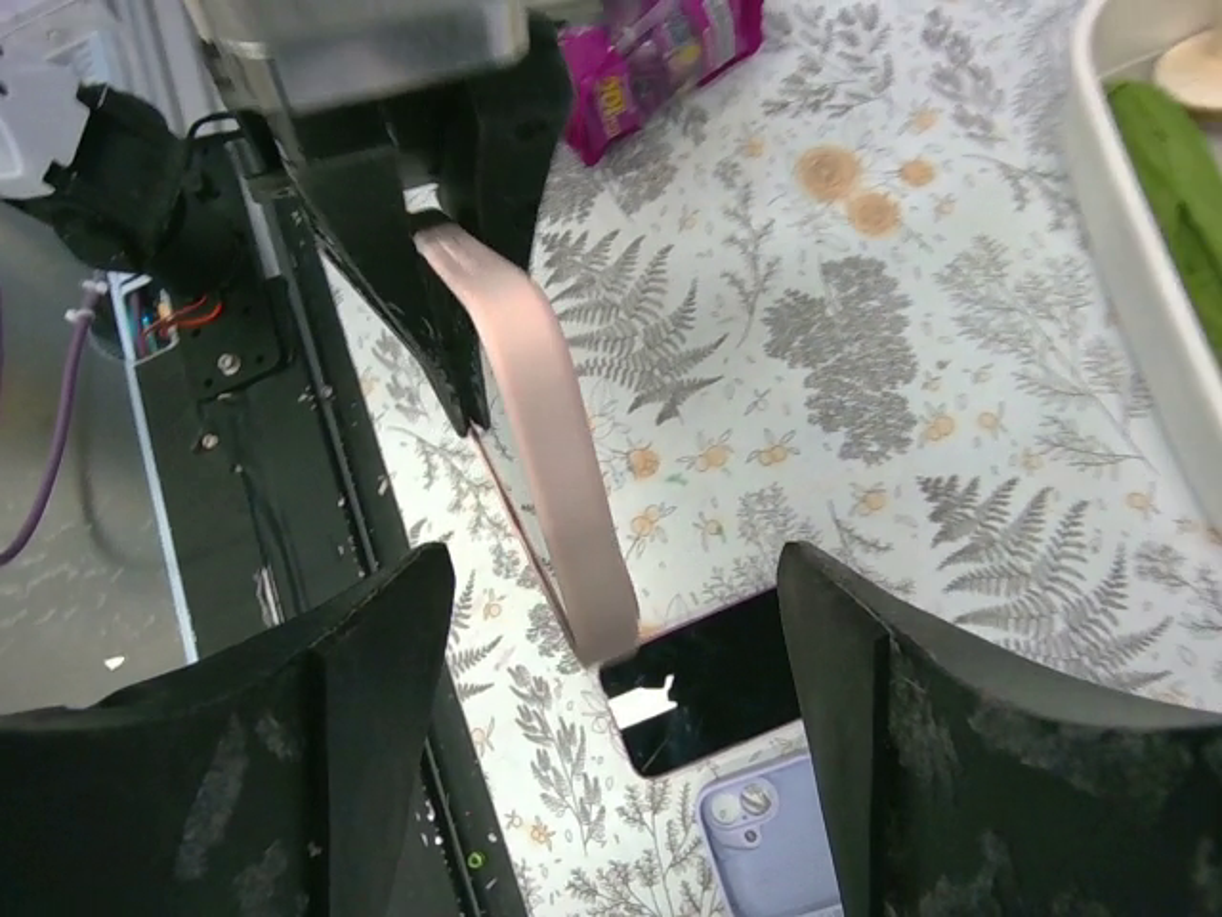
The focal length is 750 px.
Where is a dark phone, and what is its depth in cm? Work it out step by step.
Pixel: (722, 663)
Edges: (683, 627), (731, 745)
Apparent size = √((731 − 683)² + (745 − 627)²) = 127 px
Real size ≈ 6.8 cm
Depth = focal length × real size ÷ apparent size = 750 × 6.8 ÷ 127 = 40.2 cm
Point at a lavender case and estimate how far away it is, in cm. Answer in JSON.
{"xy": [760, 812], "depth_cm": 40.1}
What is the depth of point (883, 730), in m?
0.090
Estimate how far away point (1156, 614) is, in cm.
39.4
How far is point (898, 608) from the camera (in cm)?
10.5
